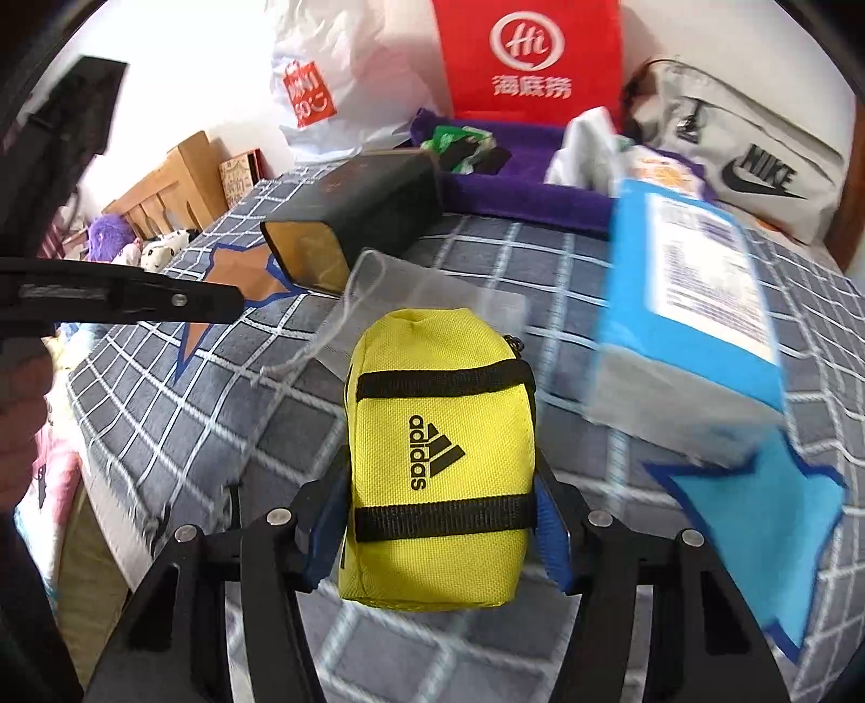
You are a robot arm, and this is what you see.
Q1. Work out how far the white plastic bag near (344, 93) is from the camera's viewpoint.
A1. 30 cm.

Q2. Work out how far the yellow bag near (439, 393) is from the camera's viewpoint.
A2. 11 cm.

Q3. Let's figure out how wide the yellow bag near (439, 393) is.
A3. 6 cm.

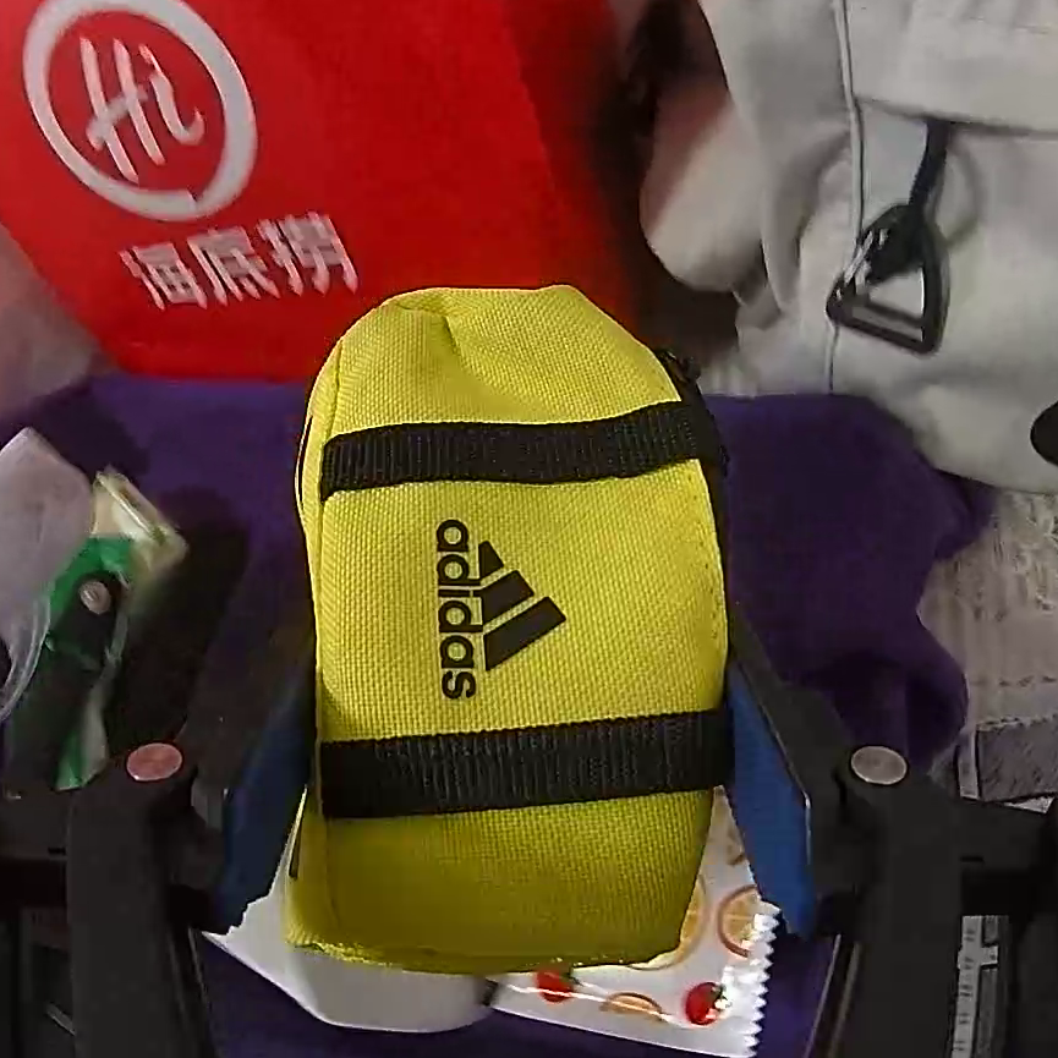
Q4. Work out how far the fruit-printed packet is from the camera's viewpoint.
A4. 12 cm.

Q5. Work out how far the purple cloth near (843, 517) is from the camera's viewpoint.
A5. 18 cm.

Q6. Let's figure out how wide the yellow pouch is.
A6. 6 cm.

